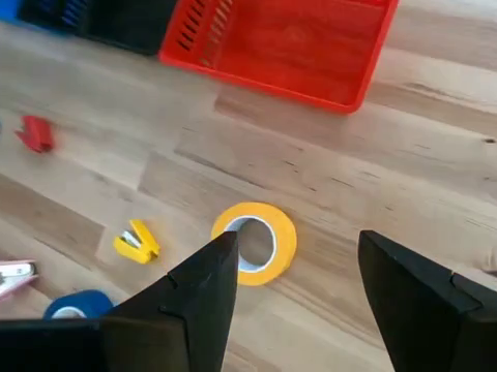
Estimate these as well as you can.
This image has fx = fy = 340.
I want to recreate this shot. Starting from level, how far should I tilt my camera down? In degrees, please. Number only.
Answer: 70
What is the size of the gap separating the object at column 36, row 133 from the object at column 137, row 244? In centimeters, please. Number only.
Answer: 12.6
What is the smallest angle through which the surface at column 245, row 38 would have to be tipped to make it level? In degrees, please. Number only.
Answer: 1
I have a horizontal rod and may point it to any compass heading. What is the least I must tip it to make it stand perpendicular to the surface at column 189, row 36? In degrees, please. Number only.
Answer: 12
